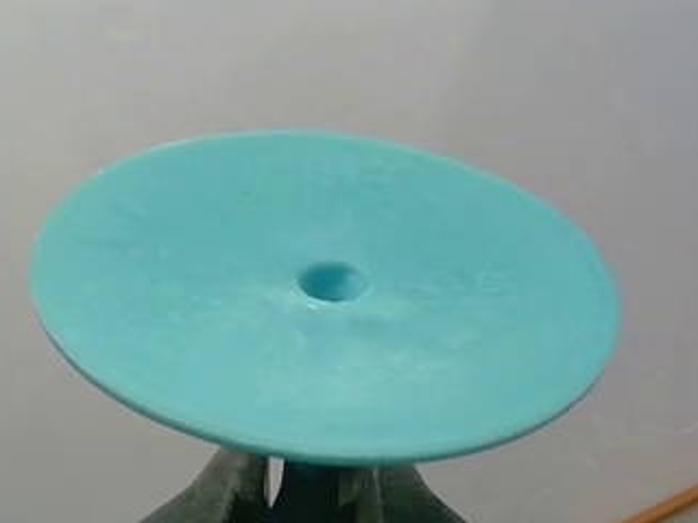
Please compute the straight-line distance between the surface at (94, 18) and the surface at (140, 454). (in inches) 13.3 inches.
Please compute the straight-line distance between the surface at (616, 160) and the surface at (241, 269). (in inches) 22.7 inches.
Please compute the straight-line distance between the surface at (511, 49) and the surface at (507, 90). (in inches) 1.2 inches.
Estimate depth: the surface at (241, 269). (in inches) 4.5 inches.
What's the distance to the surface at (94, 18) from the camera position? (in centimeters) 67.6 centimeters.
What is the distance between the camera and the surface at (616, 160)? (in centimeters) 64.4 centimeters.
